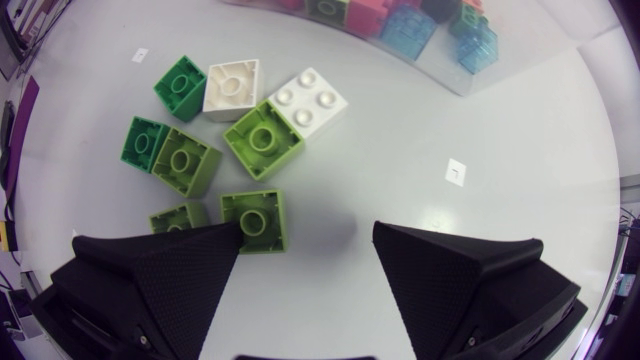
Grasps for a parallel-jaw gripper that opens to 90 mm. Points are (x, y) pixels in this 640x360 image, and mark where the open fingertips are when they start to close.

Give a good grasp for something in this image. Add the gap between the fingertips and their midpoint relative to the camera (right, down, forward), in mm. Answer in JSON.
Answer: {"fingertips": [[239, 59], [330, 149]], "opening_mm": 88, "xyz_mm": [-19, -42, 133]}

